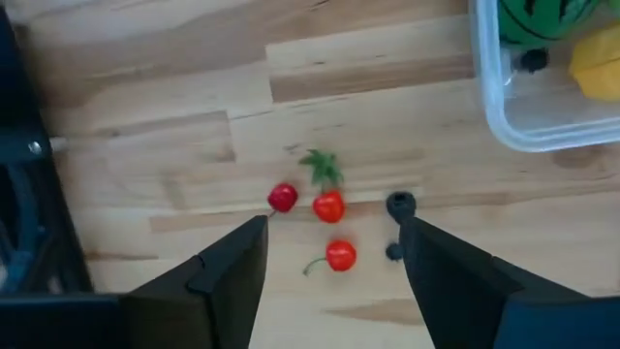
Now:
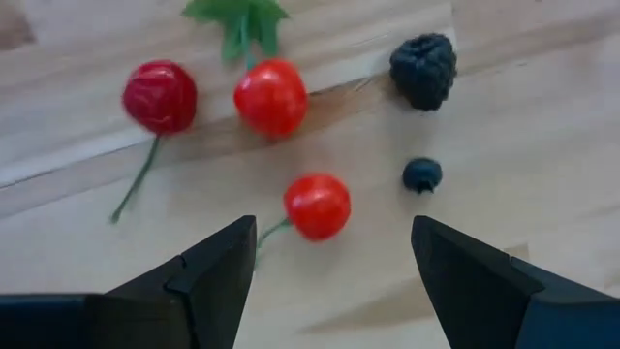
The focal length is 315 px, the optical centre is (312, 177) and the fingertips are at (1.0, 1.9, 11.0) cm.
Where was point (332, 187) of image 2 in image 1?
[348, 250]
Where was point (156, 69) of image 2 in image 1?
[284, 188]
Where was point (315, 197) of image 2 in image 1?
[340, 252]
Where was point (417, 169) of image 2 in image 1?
[392, 249]
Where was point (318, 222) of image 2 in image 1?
[339, 262]
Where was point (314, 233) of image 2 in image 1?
[337, 267]
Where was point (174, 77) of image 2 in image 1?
[290, 193]
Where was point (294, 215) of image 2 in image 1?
[329, 257]
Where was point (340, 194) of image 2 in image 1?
[352, 253]
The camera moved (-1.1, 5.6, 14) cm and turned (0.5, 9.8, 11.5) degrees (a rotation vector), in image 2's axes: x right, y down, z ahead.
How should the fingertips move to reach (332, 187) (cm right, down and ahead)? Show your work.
In image 1: (348, 250)
Lens distortion: small
Without the rotation = (348, 250) rotated by (-0.5, -9.8, -11.5) degrees = (308, 249)
Disparity in y = 249 - 187 = 62 px
Pixels from centre = 249 - 177 = 72 px
Depth = (focal length * move down - pixels from centre * move ahead) / disparity = (315 * 5.6 - 72 * 14) / 62 = (1764 - 1008) / 62 = 756 / 62 = 12.2 cm
Right of the camera = (x - centre x) * depth / focal length = (332 - 312) * 12.2 / 315 = 0.8 cm
Down from the camera = (y - centre y) * depth / focal length = (187 - 177) * 12.2 / 315 = 0.4 cm
Offset = (right, down, depth) - fingertips = (0.8, 0.4, 12.2) - (1.0, 1.9, 11.0) = (-0.2, -1.5, 1.2) cm
Between the fingers? no
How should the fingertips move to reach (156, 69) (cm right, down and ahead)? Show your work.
In image 1: (284, 188)
Lens distortion: small
Without the rotation = (284, 188) rotated by (-0.5, -9.8, -11.5) degrees = (232, 202)
Disparity in y = 202 - 69 = 133 px
Pixels from centre = 202 - 177 = 25 px
Depth = (focal length * move down - pixels from centre * move ahead) / disparity = (315 * 5.6 - 25 * 14) / 133 = (1764 - 350) / 133 = 1414 / 133 = 10.6 cm
Right of the camera = (x - centre x) * depth / focal length = (156 - 312) * 10.6 / 315 = -5.2 cm
Down from the camera = (y - centre y) * depth / focal length = (69 - 177) * 10.6 / 315 = -3.6 cm
Offset = (right, down, depth) - fingertips = (-5.2, -3.6, 10.6) - (1.0, 1.9, 11.0) = (-6.2, -5.5, -0.4) cm
Between the fingers? no
